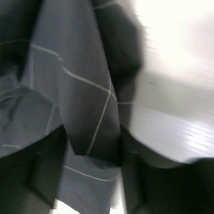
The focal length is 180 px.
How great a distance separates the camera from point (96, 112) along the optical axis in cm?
11.7

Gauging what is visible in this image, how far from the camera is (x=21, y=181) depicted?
0.06 m

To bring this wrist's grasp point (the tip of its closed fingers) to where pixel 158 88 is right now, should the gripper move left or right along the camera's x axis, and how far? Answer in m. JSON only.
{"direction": "right", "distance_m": 0.059}

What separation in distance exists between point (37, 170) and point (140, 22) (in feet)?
0.43

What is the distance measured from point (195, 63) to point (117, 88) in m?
0.07

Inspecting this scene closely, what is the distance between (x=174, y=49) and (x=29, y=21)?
0.406 ft

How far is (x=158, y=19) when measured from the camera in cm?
13.9

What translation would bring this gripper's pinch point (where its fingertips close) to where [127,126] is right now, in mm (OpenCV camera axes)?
(34, 2, 30)

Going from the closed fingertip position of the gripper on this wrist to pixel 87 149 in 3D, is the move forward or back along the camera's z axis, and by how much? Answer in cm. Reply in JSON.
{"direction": "back", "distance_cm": 2.9}

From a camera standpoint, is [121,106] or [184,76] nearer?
[184,76]

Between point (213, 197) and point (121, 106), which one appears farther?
point (121, 106)

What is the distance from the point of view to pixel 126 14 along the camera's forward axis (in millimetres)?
141

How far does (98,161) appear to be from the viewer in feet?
0.42

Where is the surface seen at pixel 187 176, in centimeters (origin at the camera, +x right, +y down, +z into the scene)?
(1.7, 1.5, 3.9)

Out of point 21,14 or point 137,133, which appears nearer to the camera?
point 21,14

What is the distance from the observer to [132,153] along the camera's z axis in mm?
84

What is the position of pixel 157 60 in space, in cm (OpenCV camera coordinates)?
(4.2, -3.9, 15.0)

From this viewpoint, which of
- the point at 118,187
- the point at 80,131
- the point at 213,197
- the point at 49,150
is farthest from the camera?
the point at 118,187

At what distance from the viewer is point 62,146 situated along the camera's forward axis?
12.6 centimetres

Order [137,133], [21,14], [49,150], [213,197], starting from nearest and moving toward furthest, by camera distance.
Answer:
1. [213,197]
2. [49,150]
3. [21,14]
4. [137,133]

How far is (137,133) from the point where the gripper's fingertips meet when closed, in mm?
54

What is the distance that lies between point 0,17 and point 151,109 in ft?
0.49

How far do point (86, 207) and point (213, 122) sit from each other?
0.17 m

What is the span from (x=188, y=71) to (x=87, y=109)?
91 mm

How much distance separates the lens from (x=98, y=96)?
11.7cm

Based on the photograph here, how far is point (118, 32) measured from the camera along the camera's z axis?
0.460ft

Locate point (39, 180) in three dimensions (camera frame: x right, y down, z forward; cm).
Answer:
(-3.1, 3.4, 7.9)
